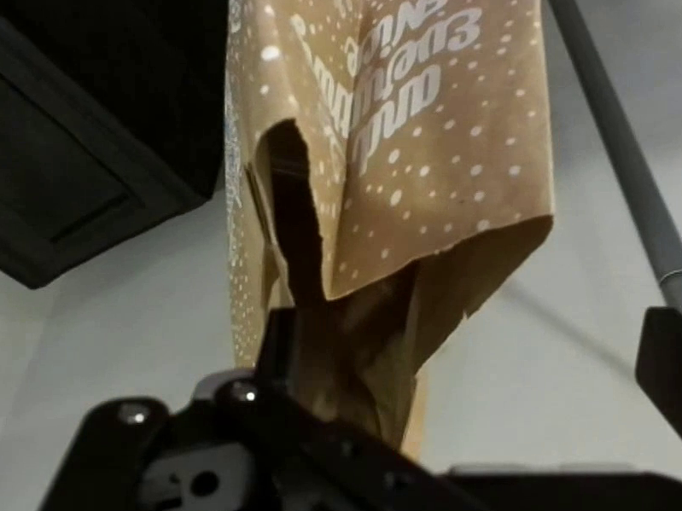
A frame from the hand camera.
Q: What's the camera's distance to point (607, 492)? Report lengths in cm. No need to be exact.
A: 9 centimetres
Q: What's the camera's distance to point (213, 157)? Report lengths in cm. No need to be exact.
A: 118 centimetres
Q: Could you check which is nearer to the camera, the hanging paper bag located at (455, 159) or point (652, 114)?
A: The hanging paper bag located at (455, 159)
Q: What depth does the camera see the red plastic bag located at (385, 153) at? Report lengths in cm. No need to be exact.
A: Not found
